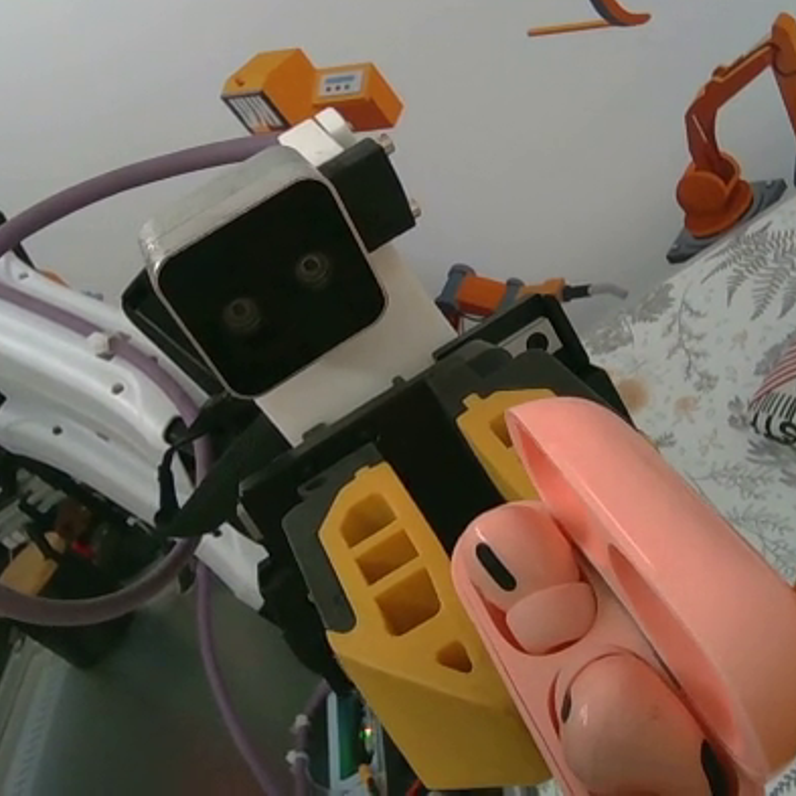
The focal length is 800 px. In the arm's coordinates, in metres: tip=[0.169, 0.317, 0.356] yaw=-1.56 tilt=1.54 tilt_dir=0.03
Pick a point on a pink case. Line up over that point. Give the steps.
Pink case: at (703, 604)
Spot straight below the gripper: (511, 725)
Error right in the picture ≈ 0.031 m
Error up in the picture ≈ -0.005 m (measured parallel to the ground, though from here the point appears above the landing spot)
Picture right, in the arm's axes = (cos(yaw), sin(yaw)) = (cos(-1.56), sin(-1.56)) = (0.011, -1.000)
Picture up, in the arm's axes = (-sin(yaw), cos(yaw)) = (1.000, 0.011)
Move = error right × picture right + error up × picture up = 0.031 × (0.011, -1.000) + (-0.005) × (1.000, 0.011) = (-0.005, -0.031) m
Goal = tip + move = (0.169, 0.317) + (-0.005, -0.031) = (0.164, 0.286) m
Length of the move = √((-0.005)² + (-0.031)²) = 0.031 m
Lined up to begin with (within 0.02 m)? 0.031 ≥ 0.02, so no
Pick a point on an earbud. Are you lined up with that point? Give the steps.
Earbud: at (630, 740)
Spot straight below the gripper: (511, 725)
Error right in the picture ≈ 0.017 m
Error up in the picture ≈ -0.011 m
Picture right, in the arm's axes = (cos(yaw), sin(yaw)) = (cos(-1.56), sin(-1.56)) = (0.011, -1.000)
Picture up, in the arm's axes = (-sin(yaw), cos(yaw)) = (1.000, 0.011)
Move = error right × picture right + error up × picture up = 0.017 × (0.011, -1.000) + (-0.011) × (1.000, 0.011) = (-0.011, -0.017) m
Goal = tip + move = (0.169, 0.317) + (-0.011, -0.017) = (0.158, 0.300) m
Length of the move = √((-0.011)² + (-0.017)²) = 0.02025 m
Lined up (within 0.02 m)? 0.02025 ≥ 0.02, so no
